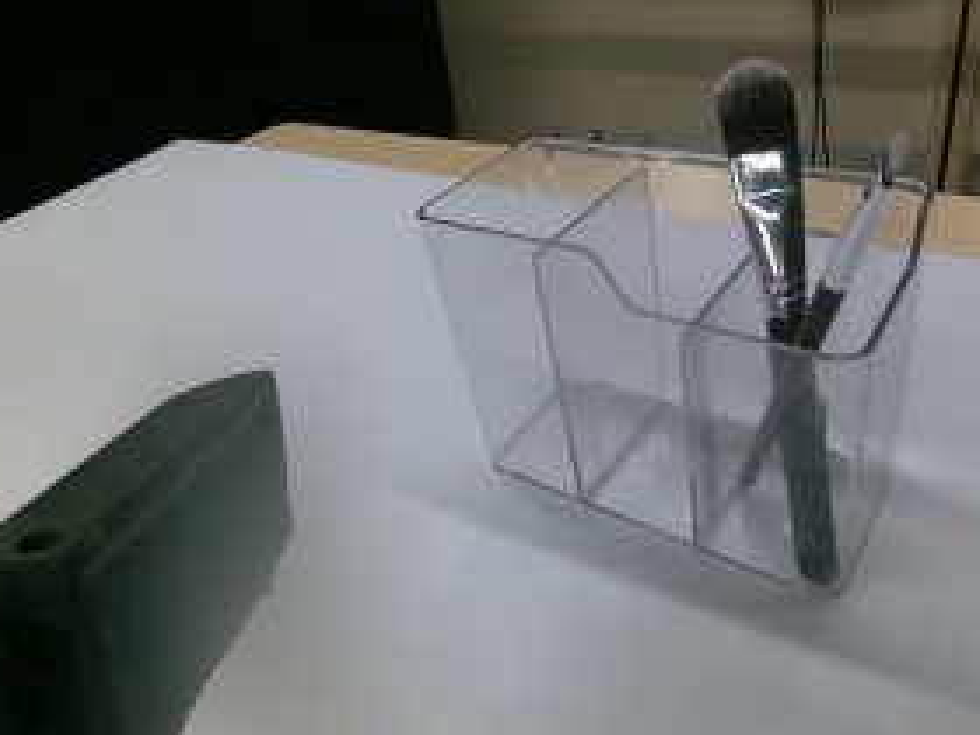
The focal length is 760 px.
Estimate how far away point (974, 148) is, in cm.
134.8
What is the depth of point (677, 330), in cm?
18.2
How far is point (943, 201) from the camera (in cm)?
42.6
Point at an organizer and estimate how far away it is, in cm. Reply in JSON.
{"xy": [621, 362], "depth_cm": 20.0}
